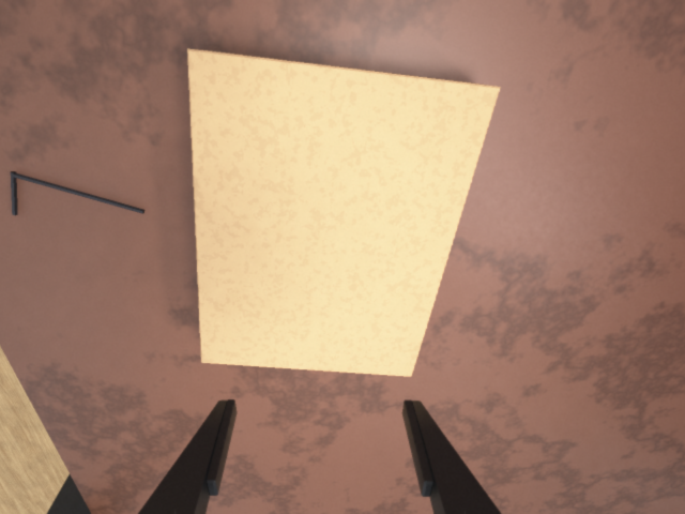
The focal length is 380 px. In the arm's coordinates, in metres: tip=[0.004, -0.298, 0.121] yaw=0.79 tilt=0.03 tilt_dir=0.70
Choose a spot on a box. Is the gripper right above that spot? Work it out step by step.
Box: at (325, 208)
Going straight down, the gripper lands at: (313, 232)
Offset right in the image: about 0.008 m
Offset up in the image: about 0.015 m
Image right, in the arm's axes = (cos(yaw), sin(yaw)) = (cos(0.79), sin(0.79)) = (0.704, 0.710)
Image up, in the arm's axes = (-sin(yaw), cos(yaw)) = (-0.710, 0.704)
Move = offset right * image right + offset up * image up = 0.008 * (0.704, 0.710) + 0.015 * (-0.710, 0.704) = (-0.005, 0.016) m
Target = tip + move = (0.004, -0.298) + (-0.005, 0.016) = (-0.001, -0.282) m
Length of the move = sqrt((-0.005)^2 + 0.016^2) = 0.017 m
Lined up (within 0.02 m)? 0.017 < 0.02, so yes
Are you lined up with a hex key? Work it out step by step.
Hex key: at (60, 187)
Going straight down, the gripper lands at: (313, 232)
Offset right in the image: about -0.159 m
Offset up in the image: about 0.018 m
Image right, in the arm's axes = (cos(yaw), sin(yaw)) = (cos(0.79), sin(0.79)) = (0.704, 0.710)
Image up, in the arm's axes = (-sin(yaw), cos(yaw)) = (-0.710, 0.704)
Move = offset right * image right + offset up * image up = -0.159 * (0.704, 0.710) + 0.018 * (-0.710, 0.704) = (-0.125, -0.100) m
Target = tip + move = (0.004, -0.298) + (-0.125, -0.100) = (-0.121, -0.398) m
Length of the move = sqrt((-0.125)^2 + (-0.100)^2) = 0.160 m
Lined up (within 0.02 m)? 0.160 >= 0.02, so no
